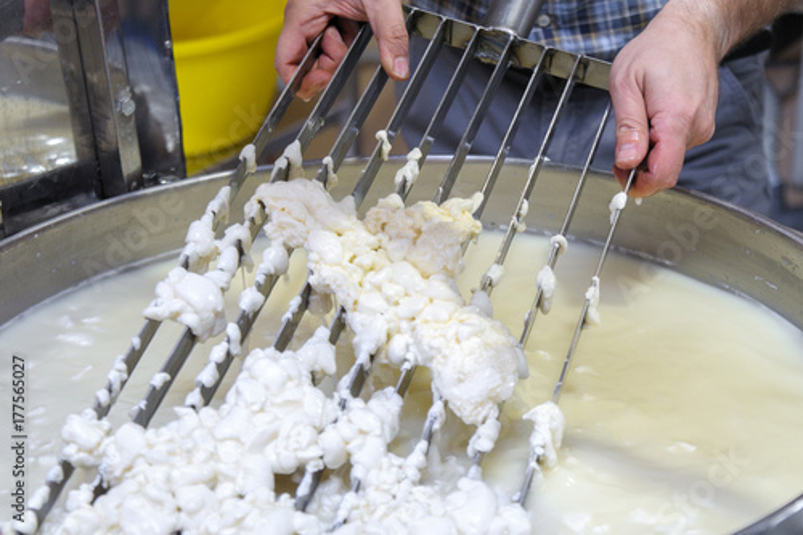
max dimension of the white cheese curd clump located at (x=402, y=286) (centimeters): 26.0
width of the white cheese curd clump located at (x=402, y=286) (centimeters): 15.6
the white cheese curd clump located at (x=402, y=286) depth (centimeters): 109.1
